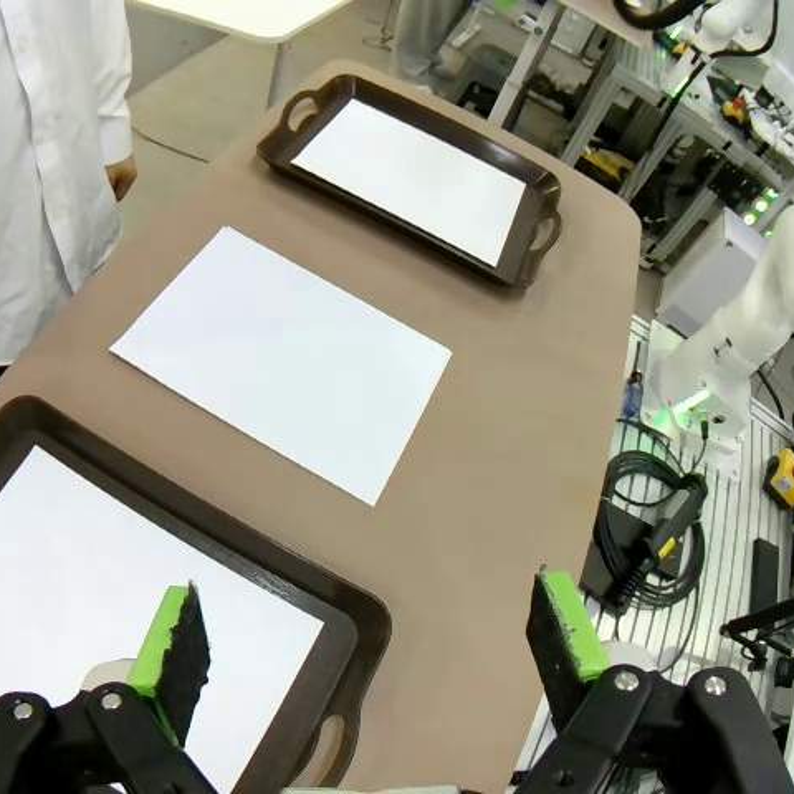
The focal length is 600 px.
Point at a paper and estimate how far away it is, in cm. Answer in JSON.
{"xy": [253, 338], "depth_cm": 60.5}
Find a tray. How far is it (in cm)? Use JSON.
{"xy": [338, 670], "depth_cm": 46.6}
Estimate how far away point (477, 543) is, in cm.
55.5
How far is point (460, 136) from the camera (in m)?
0.846
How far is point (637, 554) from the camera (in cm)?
72.9
